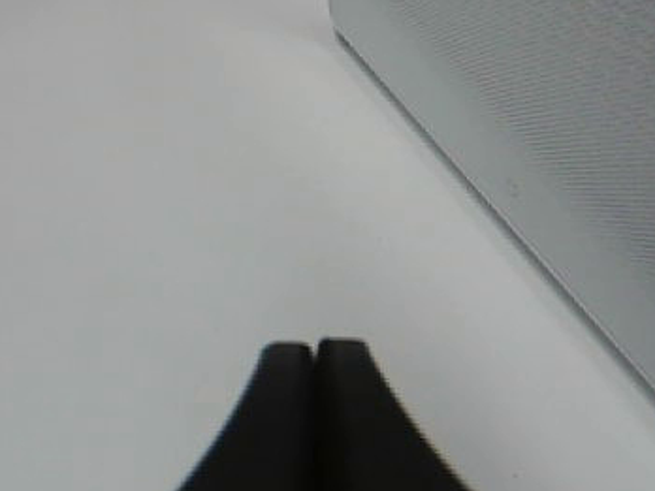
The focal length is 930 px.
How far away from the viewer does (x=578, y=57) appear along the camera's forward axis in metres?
0.335

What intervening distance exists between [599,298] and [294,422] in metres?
0.333

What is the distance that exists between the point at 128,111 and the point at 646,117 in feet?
1.002

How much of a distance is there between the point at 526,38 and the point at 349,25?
0.186 m

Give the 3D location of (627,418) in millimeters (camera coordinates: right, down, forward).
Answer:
(122, 70, 390)

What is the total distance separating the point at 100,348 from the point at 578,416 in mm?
211

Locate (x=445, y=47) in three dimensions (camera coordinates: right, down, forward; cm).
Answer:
(5.5, -9.2, 42.8)

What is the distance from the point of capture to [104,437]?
0.402m

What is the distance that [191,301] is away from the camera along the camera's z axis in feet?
1.446

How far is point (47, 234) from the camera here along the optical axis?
0.473 meters

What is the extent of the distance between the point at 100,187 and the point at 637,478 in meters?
0.292

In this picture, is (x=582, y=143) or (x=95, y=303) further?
(x=95, y=303)

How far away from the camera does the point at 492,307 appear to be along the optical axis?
0.426m

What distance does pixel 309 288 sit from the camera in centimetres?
44.0

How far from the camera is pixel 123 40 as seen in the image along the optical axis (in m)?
0.562

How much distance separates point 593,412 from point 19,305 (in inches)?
10.42

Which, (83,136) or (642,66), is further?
(83,136)

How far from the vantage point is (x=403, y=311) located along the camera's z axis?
0.428 metres

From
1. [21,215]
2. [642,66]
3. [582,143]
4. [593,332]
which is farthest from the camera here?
[21,215]

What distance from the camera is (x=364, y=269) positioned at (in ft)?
1.458

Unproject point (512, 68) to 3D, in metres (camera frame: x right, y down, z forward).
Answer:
(0.076, -0.073, 0.380)

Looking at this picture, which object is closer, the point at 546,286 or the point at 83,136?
the point at 546,286

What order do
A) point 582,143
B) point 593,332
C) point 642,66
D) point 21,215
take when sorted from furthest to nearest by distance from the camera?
point 21,215 > point 593,332 > point 582,143 > point 642,66
